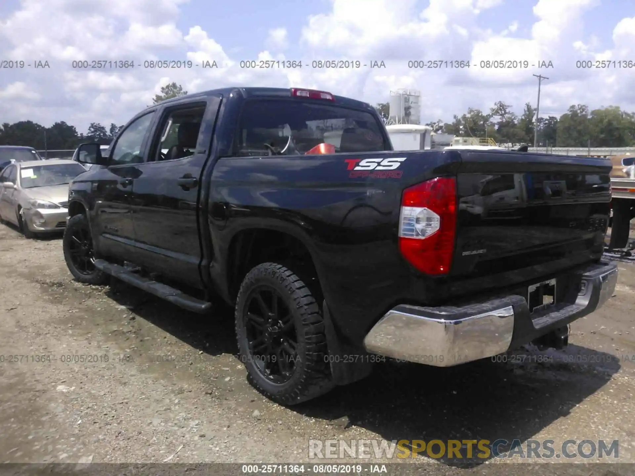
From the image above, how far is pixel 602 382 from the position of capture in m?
3.77

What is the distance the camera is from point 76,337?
186 inches

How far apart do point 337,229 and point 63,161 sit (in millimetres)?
10112

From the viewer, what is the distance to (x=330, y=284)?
9.45 ft

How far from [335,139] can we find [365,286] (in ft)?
6.59

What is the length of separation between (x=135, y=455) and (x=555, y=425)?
243cm

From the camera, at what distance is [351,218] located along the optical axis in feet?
8.96

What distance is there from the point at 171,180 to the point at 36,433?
194 cm

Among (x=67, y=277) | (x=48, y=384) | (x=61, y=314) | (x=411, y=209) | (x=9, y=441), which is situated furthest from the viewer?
(x=67, y=277)

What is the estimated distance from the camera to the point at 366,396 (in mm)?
3553

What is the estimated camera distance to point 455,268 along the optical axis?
2559mm

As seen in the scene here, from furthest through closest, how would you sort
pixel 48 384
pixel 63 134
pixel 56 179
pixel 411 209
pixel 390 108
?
pixel 63 134, pixel 390 108, pixel 56 179, pixel 48 384, pixel 411 209

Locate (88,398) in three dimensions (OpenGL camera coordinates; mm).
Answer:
(-1526, -1067, -3564)

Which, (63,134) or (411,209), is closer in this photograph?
(411,209)

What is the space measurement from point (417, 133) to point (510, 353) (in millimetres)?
17516

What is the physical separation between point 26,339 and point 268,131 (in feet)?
9.23

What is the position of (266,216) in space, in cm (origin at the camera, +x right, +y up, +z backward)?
(-31, 13, -322)

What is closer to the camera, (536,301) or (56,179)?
(536,301)

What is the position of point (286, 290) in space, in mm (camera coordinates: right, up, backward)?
(-184, -309, -3156)

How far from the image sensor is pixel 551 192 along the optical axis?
9.88ft

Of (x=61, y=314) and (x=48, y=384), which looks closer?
(x=48, y=384)

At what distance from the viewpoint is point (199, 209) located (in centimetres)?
381

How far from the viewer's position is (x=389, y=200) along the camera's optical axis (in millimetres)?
2570
